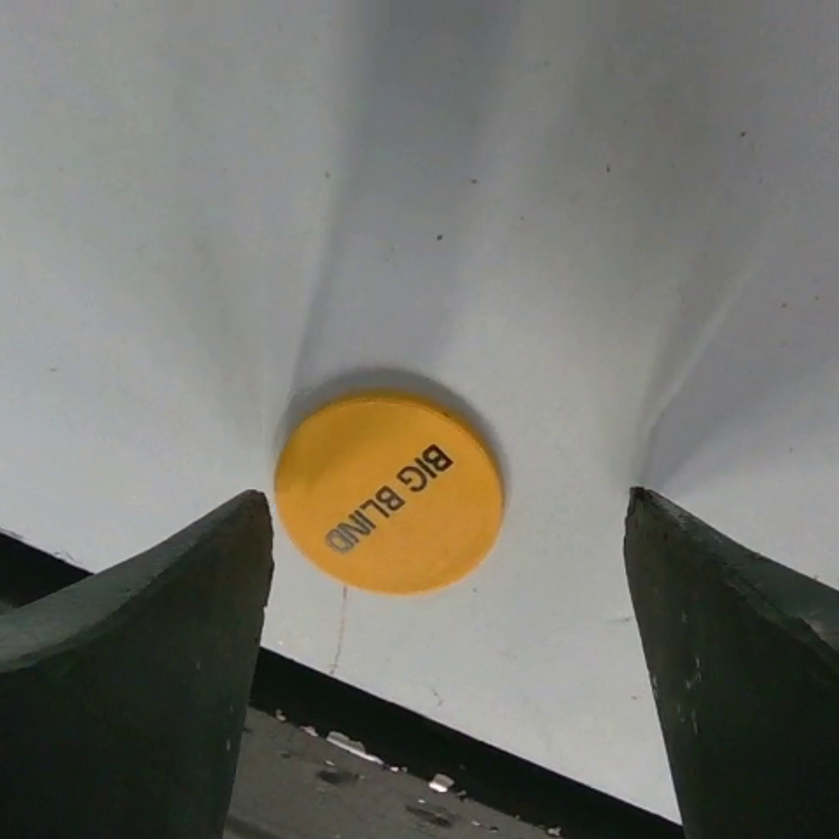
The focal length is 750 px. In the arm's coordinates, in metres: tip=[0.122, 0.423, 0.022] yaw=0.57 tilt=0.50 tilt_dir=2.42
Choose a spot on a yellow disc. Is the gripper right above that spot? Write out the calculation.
Yellow disc: at (390, 497)
Where the gripper would land: (451, 497)
Offset right in the image ≈ -0.012 m
Offset up in the image ≈ 0.000 m
Image right, in the arm's axes = (cos(yaw), sin(yaw)) = (cos(0.57), sin(0.57)) = (0.842, 0.540)
Image up, in the arm's axes = (-sin(yaw), cos(yaw)) = (-0.540, 0.842)
Move = offset right · image right + offset up · image up = -0.012 · (0.842, 0.540) + 0.000 · (-0.540, 0.842) = (-0.010, -0.006) m
Target = tip + move = (0.122, 0.423) + (-0.010, -0.006) = (0.112, 0.417) m
Length of the move = √((-0.010)² + (-0.006)²) = 0.012 m
Lined up (within 0.02 m)? 0.012 < 0.02, so yes
